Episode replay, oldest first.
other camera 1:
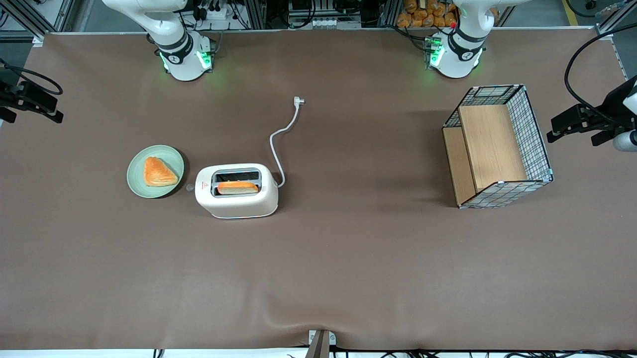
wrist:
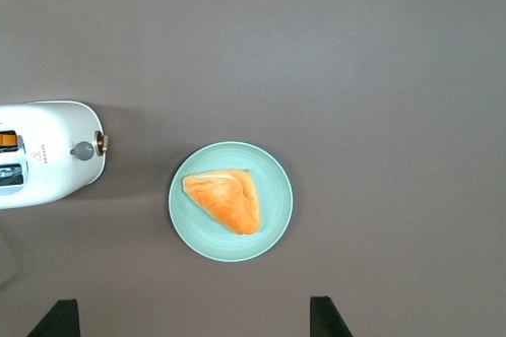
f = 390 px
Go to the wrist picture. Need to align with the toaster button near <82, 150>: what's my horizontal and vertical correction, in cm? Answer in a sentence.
Slide 17.1 centimeters left and 2.1 centimeters up.
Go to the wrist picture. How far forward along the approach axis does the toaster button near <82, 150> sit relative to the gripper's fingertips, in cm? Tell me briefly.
Around 35.0 centimeters to go.
